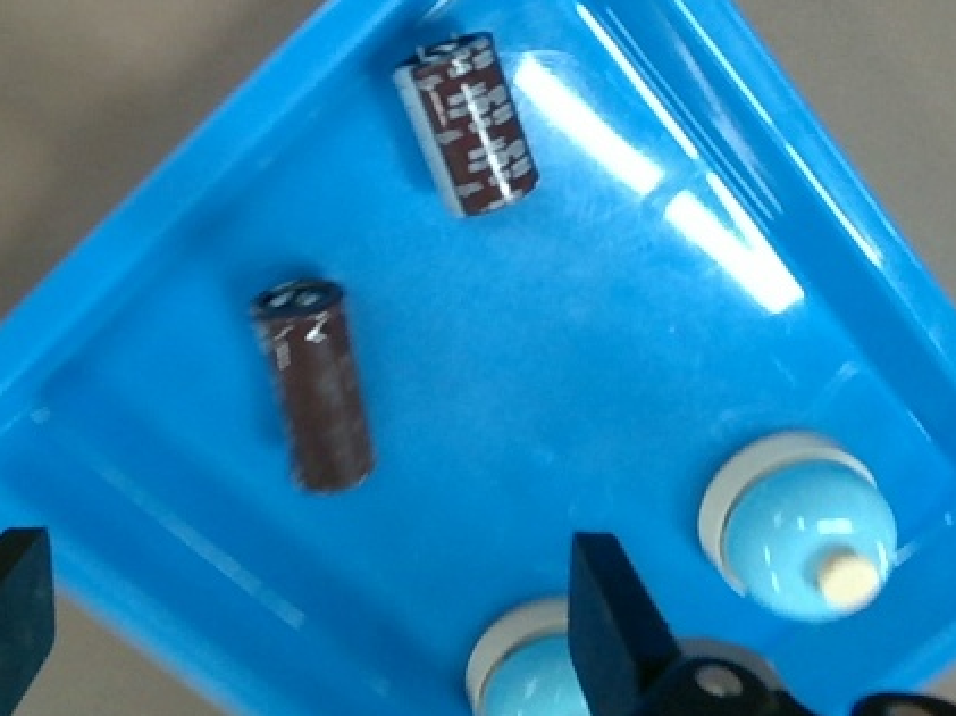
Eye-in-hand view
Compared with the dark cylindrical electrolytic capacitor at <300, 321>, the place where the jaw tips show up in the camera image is lower.
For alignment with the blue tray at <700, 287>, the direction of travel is right.
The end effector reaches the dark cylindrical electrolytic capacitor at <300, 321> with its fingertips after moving 0.009m to the left, 0.032m up and 0.095m forward.
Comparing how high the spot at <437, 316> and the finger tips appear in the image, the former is higher.
